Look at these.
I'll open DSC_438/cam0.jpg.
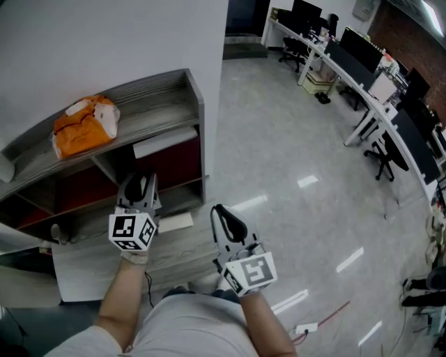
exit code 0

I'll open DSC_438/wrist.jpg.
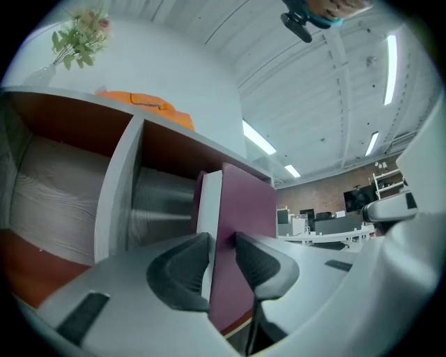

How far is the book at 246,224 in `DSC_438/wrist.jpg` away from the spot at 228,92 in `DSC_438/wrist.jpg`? roughly 713 millimetres
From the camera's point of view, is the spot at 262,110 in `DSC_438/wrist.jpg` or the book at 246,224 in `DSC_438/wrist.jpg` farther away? the spot at 262,110 in `DSC_438/wrist.jpg`
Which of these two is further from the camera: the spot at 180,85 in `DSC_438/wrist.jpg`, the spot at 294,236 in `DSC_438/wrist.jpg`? the spot at 294,236 in `DSC_438/wrist.jpg`
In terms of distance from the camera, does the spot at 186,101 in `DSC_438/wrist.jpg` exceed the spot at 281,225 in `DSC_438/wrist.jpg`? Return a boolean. false
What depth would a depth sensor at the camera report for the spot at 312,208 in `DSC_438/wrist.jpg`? roughly 3568 millimetres
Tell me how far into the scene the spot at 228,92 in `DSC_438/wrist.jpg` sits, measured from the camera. roughly 535 millimetres
